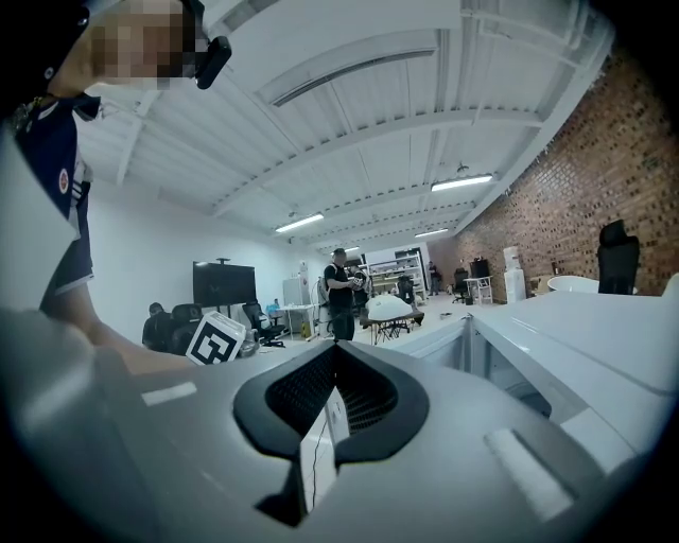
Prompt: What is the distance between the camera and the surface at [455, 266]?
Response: 3.949 m

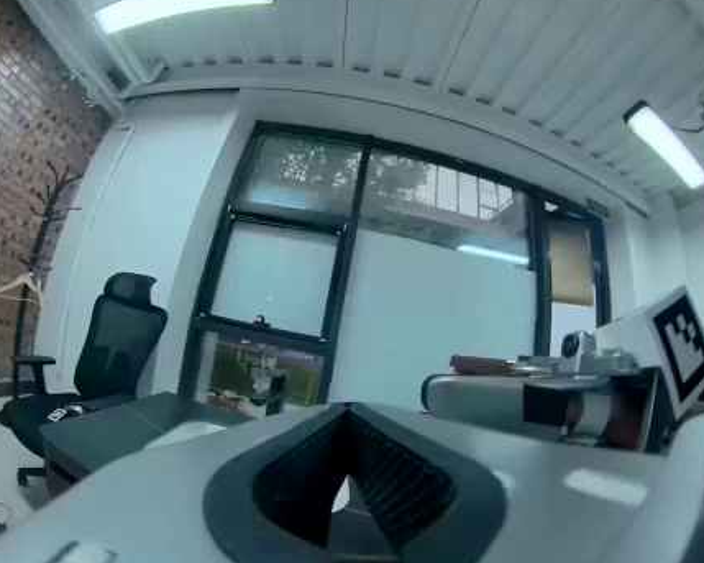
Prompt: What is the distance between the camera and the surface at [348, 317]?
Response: 1.637 m

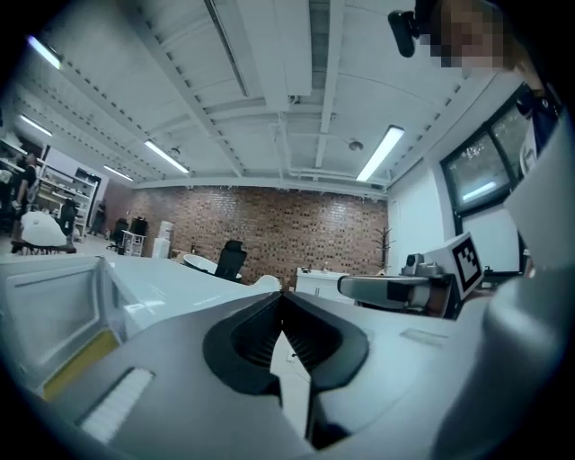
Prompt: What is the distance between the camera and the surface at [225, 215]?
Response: 2.933 m

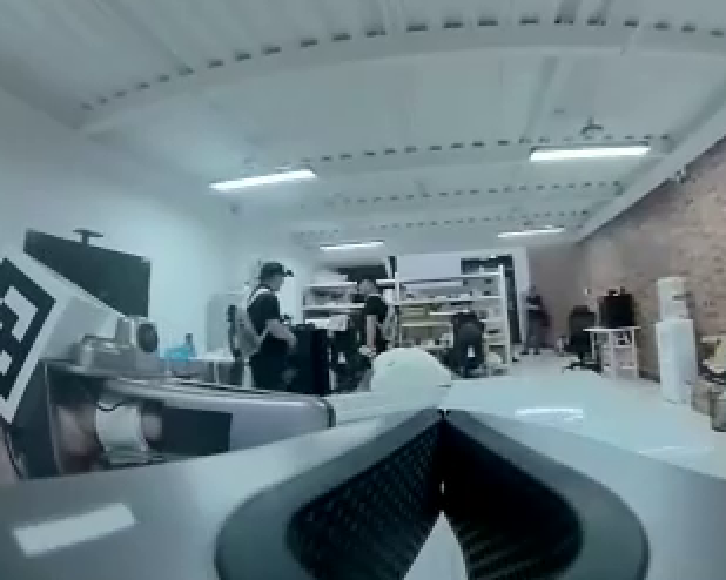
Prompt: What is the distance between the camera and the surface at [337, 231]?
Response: 4.880 m

